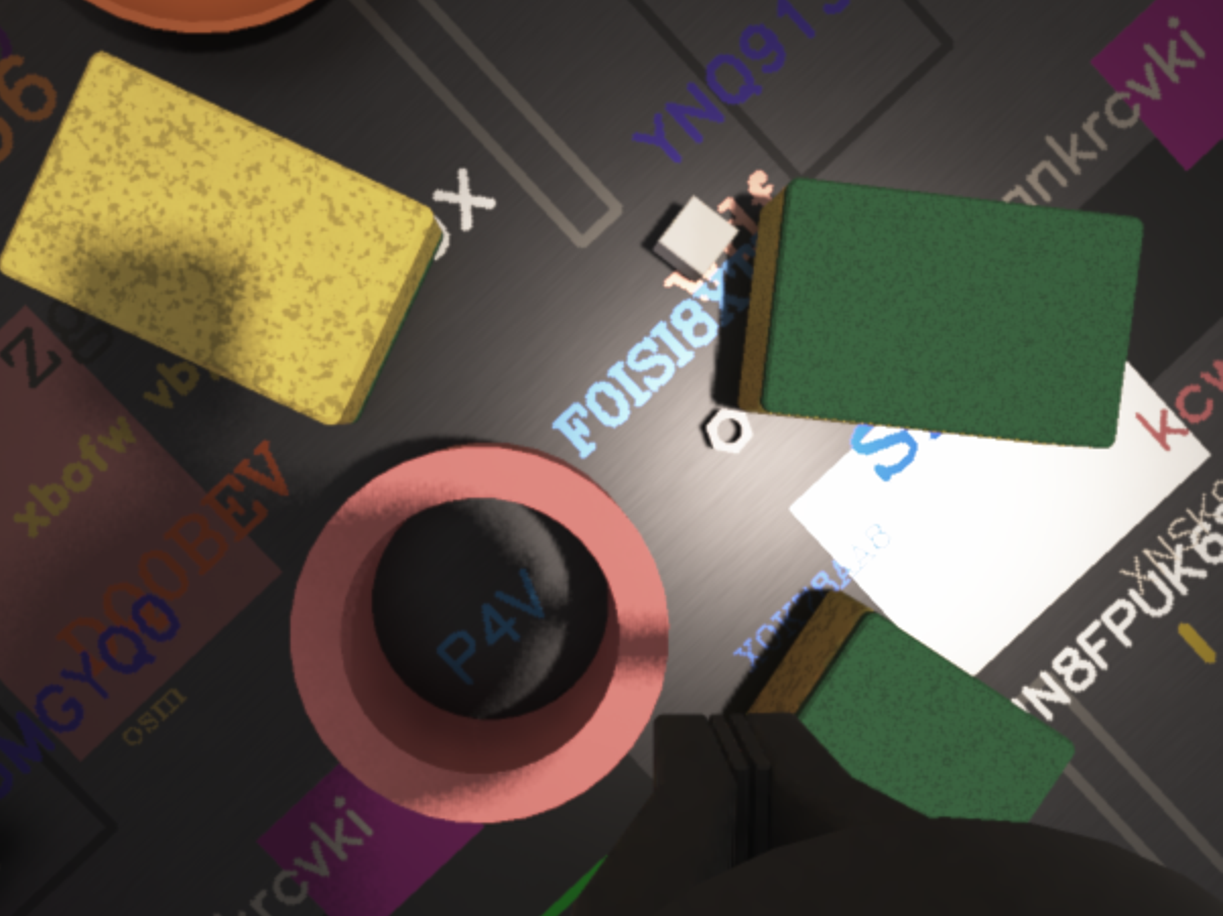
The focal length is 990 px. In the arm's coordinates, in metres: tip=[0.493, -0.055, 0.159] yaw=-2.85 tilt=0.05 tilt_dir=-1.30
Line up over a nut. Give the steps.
Nut: at (740, 437)
Spot straight below the gripper: (653, 633)
Error right in the picture ≈ 0.032 m
Error up in the picture ≈ 0.052 m
Picture right, in the arm's axes = (cos(yaw), sin(yaw)) = (cos(-2.85), sin(-2.85)) = (-0.958, -0.287)
Picture up, in the arm's axes = (-sin(yaw), cos(yaw)) = (0.287, -0.958)
Move = error right × picture right + error up × picture up = 0.032 × (-0.958, -0.287) + 0.052 × (0.287, -0.958) = (-0.016, -0.059) m
Goal = tip + move = (0.493, -0.055) + (-0.016, -0.059) = (0.477, -0.114) m
Distance to move = √((-0.016)² + (-0.059)²) = 0.061 m
Lined up already (within 0.02 m)? 0.061 ≥ 0.02, so no
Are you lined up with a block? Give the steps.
Block: at (695, 240)
Spot straight below the gripper: (653, 633)
Error right in the picture ≈ 0.018 m
Error up in the picture ≈ 0.112 m
Picture right, in the arm's axes = (cos(yaw), sin(yaw)) = (cos(-2.85), sin(-2.85)) = (-0.958, -0.287)
Picture up, in the arm's axes = (-sin(yaw), cos(yaw)) = (0.287, -0.958)
Move = error right × picture right + error up × picture up = 0.018 × (-0.958, -0.287) + 0.112 × (0.287, -0.958) = (0.015, -0.112) m
Goal = tip + move = (0.493, -0.055) + (0.015, -0.112) = (0.508, -0.167) m
Distance to move = √(0.015² + (-0.112)²) = 0.113 m
Lined up (within 0.02 m)? 0.113 ≥ 0.02, so no
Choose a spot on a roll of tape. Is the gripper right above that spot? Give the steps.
Roll of tape: at (441, 742)
Spot straight below the gripper: (653, 633)
Error right in the picture ≈ -0.060 m
Error up in the picture ≈ -0.036 m
Picture right, in the arm's axes = (cos(yaw), sin(yaw)) = (cos(-2.85), sin(-2.85)) = (-0.958, -0.287)
Picture up, in the arm's axes = (-sin(yaw), cos(yaw)) = (0.287, -0.958)
Move = error right × picture right + error up × picture up = -0.060 × (-0.958, -0.287) + (-0.036) × (0.287, -0.958) = (0.047, 0.052) m
Goal = tip + move = (0.493, -0.055) + (0.047, 0.052) = (0.540, -0.003) m
Distance to move = √(0.047² + 0.052²) = 0.070 m
Lined up (within 0.02 m)? 0.070 ≥ 0.02, so no
